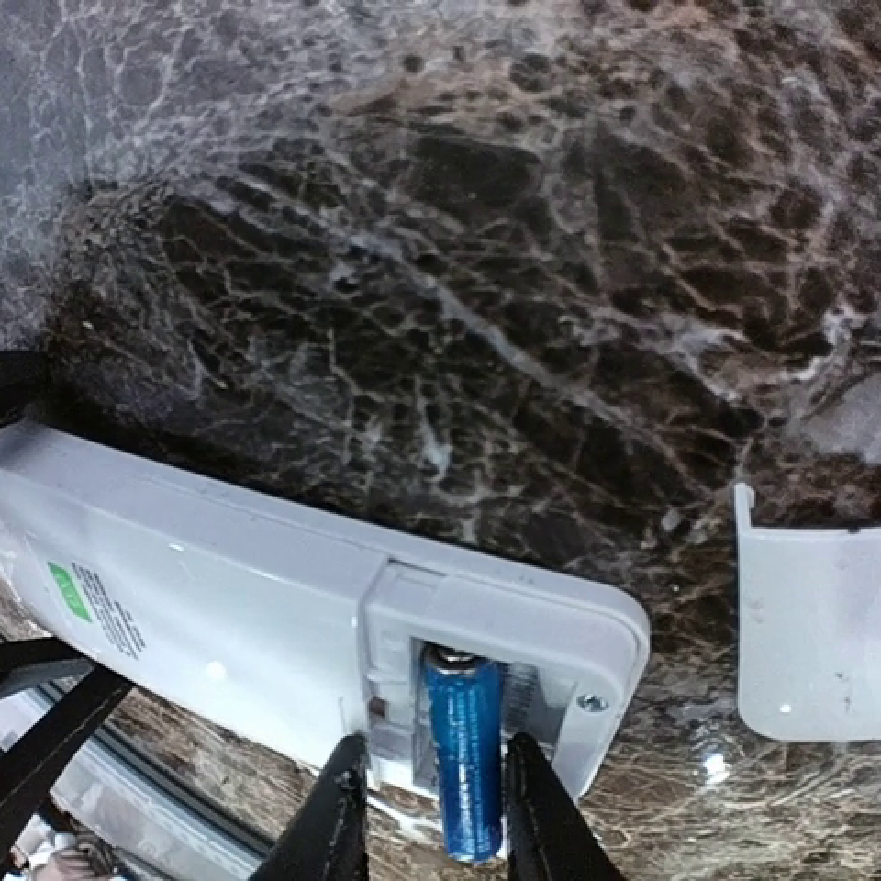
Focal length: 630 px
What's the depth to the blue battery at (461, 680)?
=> 7.7 cm
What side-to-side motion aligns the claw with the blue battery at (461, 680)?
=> Right 0.3 cm
